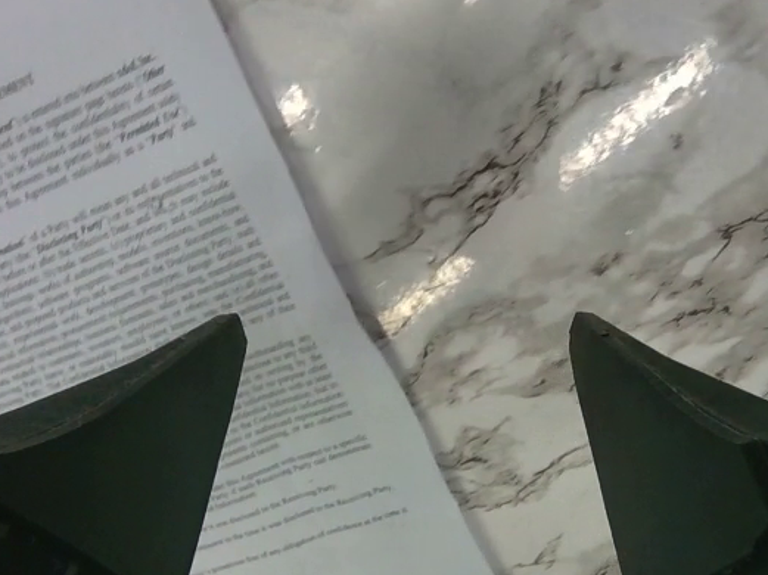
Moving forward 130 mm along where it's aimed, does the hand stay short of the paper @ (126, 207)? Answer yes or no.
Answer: No
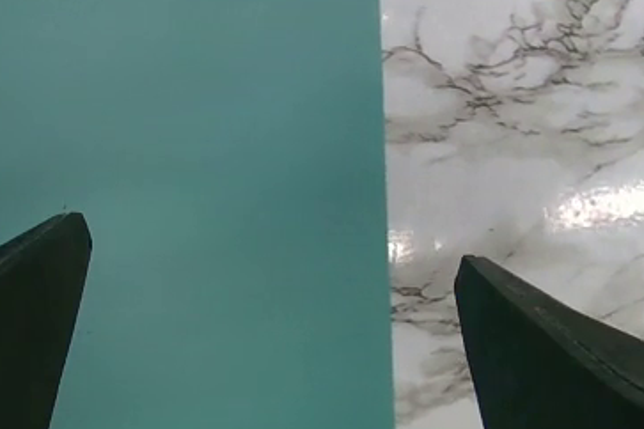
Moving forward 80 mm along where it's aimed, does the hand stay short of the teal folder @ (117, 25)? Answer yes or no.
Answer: Yes
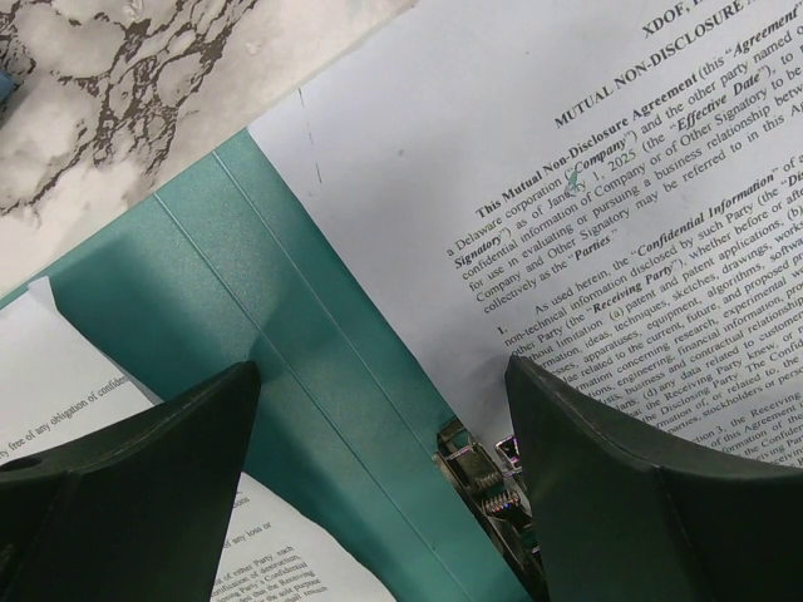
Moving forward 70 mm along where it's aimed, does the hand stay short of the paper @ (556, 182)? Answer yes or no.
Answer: No
